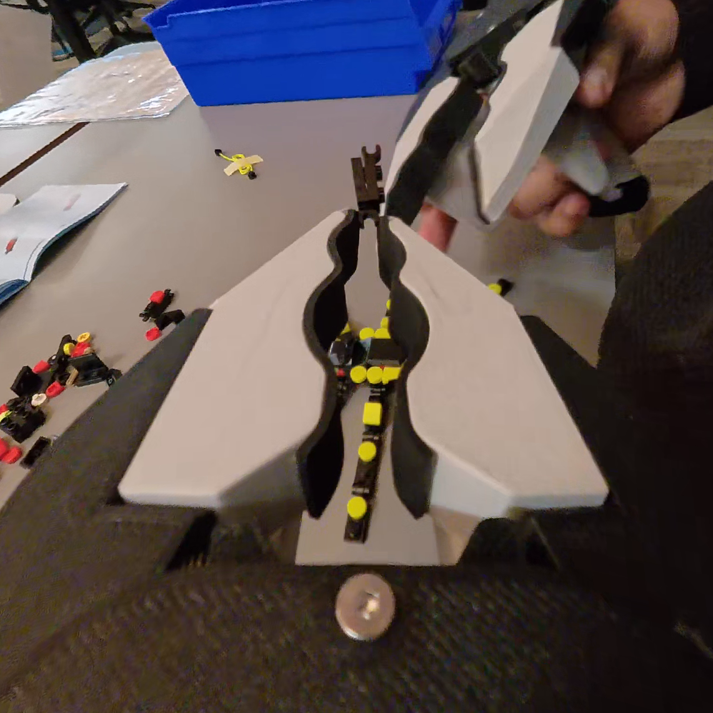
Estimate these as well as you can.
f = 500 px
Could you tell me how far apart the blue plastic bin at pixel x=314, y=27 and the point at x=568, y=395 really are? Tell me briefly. Around 0.471 metres.
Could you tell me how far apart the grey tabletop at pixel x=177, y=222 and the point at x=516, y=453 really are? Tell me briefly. Around 0.391 metres.
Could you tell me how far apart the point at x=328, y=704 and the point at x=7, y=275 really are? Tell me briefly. Around 0.450 metres.
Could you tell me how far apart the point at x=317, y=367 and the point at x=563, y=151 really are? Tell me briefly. Around 0.136 metres.
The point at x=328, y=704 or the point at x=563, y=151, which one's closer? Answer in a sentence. It's the point at x=328, y=704.
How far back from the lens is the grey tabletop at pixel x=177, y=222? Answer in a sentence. That's 0.403 metres.
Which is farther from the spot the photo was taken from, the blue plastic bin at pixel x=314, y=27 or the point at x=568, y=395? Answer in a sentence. That's the blue plastic bin at pixel x=314, y=27.
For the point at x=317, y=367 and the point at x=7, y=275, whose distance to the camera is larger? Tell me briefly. Probably the point at x=7, y=275.
